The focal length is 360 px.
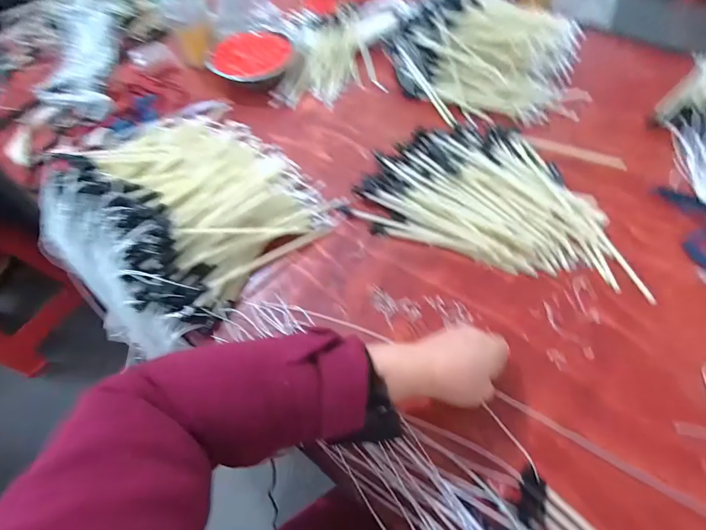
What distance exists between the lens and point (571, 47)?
0.623 metres

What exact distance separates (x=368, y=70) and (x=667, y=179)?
51.3 centimetres

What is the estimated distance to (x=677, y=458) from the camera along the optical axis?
0.352 m

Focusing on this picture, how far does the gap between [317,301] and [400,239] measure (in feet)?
0.467

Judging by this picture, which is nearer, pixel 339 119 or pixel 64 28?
pixel 339 119

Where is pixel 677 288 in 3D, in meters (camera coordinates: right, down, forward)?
(0.395, 0.029, 0.437)

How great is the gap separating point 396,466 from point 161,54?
0.828 metres

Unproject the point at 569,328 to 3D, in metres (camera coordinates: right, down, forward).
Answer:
(0.252, 0.073, 0.418)

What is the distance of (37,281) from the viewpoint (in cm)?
131.7

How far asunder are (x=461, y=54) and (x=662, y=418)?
0.588 meters

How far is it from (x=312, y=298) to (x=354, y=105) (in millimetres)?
373

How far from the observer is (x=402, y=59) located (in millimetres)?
646

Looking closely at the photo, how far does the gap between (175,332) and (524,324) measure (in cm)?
41.6

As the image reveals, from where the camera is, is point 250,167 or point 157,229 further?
point 250,167

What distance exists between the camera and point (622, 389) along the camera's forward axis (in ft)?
1.264

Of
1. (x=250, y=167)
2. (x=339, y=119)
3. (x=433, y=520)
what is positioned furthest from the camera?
(x=339, y=119)

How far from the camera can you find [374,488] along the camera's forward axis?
34.4 cm

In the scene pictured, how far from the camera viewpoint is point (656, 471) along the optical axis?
35.0 cm

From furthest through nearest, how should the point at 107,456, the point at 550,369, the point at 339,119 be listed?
the point at 339,119, the point at 550,369, the point at 107,456

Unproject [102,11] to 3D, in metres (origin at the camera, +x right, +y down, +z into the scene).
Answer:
(-0.524, -0.530, 0.753)

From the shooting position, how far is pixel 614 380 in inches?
15.39

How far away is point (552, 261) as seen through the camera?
459 mm

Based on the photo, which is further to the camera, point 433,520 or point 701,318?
point 701,318
